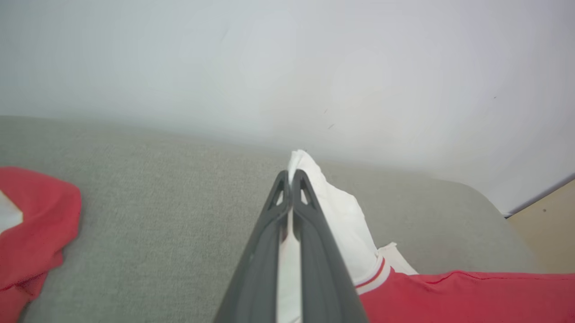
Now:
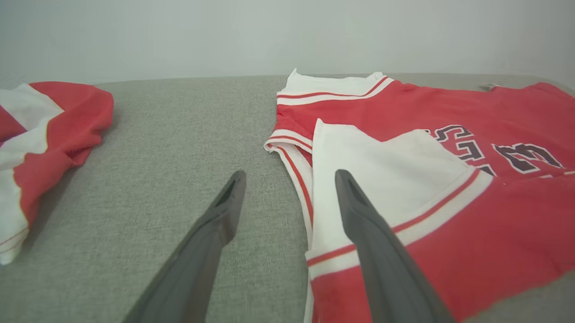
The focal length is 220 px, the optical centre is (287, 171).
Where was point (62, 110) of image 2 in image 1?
[18, 214]
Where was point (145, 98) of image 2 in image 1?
[118, 188]
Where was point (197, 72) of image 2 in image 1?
[178, 121]
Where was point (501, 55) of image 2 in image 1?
[453, 159]
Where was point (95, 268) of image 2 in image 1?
out of view
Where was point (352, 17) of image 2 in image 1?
[340, 108]
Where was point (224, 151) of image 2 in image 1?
[197, 293]
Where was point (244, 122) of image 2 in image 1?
[221, 249]
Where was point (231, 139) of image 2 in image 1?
[205, 275]
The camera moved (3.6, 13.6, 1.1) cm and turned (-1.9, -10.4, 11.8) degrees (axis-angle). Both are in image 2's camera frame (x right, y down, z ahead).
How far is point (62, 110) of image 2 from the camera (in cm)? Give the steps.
In image 1: (18, 214)
Lens distortion: too large to triangulate
Depth ≈ 20.3 cm
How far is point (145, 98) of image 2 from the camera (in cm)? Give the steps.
In image 1: (118, 188)
Lens distortion: small
Without the rotation = (118, 188) rotated by (1.9, 10.4, -11.8) degrees = (180, 206)
Parallax in y = 206 − 98 = 108 px
Pixels from centre = 206 − 171 = 35 px
Depth = (focal length × move down − pixels from centre × move ahead) ÷ parallax = (220 × 13.6 − 35 × 1.1) ÷ 108 = (2992 − 38.5) ÷ 108 = 2953.5 ÷ 108 = 27.3 cm
